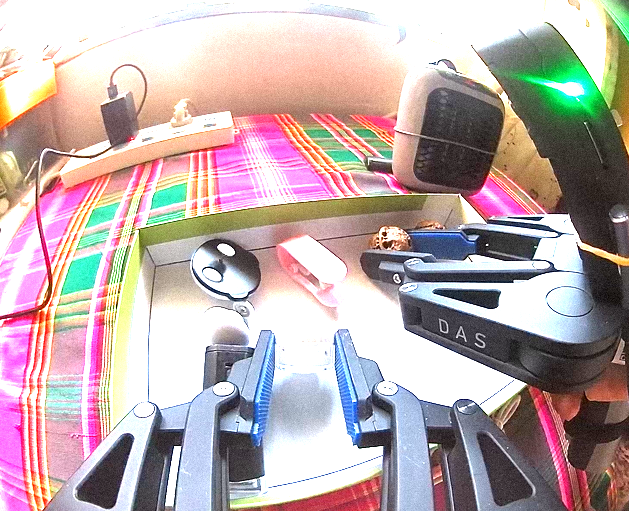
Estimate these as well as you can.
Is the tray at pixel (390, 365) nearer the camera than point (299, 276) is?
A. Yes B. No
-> A. Yes
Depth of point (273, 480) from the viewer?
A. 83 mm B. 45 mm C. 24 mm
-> A. 83 mm
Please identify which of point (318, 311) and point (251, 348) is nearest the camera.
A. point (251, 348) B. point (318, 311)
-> A. point (251, 348)
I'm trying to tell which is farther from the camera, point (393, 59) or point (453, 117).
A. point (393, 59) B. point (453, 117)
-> A. point (393, 59)
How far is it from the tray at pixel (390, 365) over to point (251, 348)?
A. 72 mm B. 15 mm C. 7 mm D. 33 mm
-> A. 72 mm
